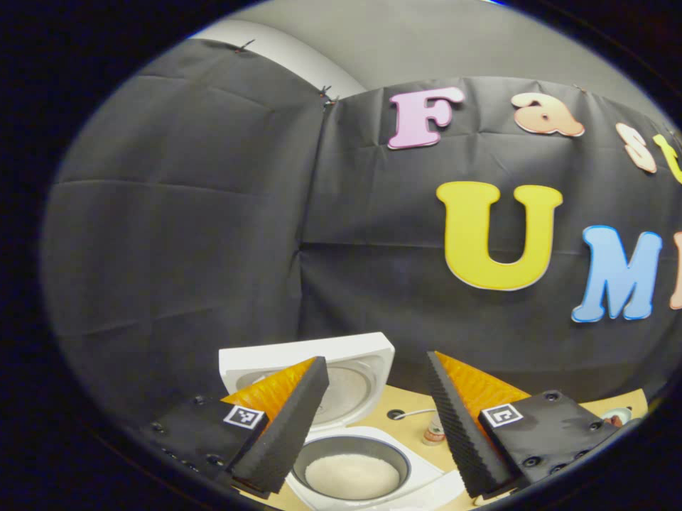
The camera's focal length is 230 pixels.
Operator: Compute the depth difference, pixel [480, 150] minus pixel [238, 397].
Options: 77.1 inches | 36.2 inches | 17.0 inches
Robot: 17.0 inches
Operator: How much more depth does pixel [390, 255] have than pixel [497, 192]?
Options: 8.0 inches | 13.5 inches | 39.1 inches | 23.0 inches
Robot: 8.0 inches
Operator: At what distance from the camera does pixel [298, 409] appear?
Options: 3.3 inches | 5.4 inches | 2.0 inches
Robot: 3.3 inches
